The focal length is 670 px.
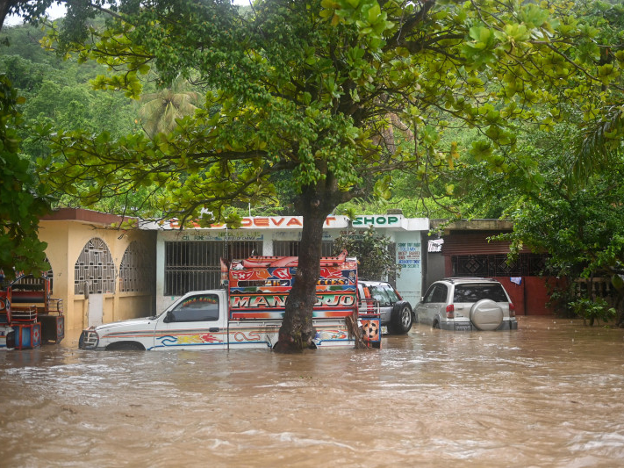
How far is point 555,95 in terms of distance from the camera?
1044cm

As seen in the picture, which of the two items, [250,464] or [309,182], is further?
[309,182]

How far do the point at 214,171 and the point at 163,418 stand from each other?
18.9 ft

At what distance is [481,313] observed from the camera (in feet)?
53.3

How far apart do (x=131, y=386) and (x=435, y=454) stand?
4.65 metres

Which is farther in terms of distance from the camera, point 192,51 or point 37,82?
point 37,82

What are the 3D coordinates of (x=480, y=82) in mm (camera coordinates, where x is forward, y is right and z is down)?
(9852, 2482, -2236)

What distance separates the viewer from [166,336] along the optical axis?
11.8 metres

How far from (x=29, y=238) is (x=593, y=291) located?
1851cm

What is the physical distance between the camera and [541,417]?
6839 mm

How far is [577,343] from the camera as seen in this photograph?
1373 cm

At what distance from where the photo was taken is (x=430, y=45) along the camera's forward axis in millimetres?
10157

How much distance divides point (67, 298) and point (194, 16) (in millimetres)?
11287

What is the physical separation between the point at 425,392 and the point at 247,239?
1477 centimetres

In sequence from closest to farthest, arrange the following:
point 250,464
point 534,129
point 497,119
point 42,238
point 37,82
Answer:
point 250,464 → point 497,119 → point 42,238 → point 534,129 → point 37,82

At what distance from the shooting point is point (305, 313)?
11623 millimetres

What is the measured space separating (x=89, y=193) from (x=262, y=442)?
20.3 ft

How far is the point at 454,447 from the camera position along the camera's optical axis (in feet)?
18.9

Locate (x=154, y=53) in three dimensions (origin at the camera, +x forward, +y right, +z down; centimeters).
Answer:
(852, -198, -228)

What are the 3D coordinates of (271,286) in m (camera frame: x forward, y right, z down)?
(12.06, -0.72, 0.94)

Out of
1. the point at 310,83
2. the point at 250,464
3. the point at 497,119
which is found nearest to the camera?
the point at 250,464

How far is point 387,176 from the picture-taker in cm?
1126

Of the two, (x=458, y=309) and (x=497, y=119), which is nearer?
(x=497, y=119)
